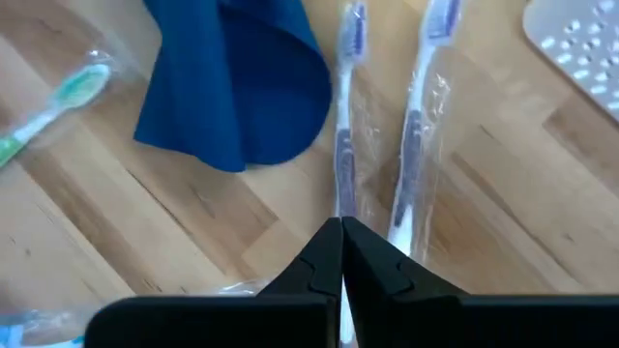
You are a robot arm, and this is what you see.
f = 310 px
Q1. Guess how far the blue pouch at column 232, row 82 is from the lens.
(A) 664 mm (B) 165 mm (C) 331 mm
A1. (B) 165 mm

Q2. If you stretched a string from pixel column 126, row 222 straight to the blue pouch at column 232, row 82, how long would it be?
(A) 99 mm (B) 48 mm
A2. (A) 99 mm

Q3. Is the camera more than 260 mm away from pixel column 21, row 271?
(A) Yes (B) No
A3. (B) No

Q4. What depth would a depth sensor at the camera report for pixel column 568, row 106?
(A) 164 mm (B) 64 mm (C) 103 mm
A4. (A) 164 mm

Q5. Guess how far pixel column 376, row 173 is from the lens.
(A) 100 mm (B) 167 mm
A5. (B) 167 mm

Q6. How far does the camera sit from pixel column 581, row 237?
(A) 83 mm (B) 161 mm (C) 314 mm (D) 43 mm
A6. (B) 161 mm

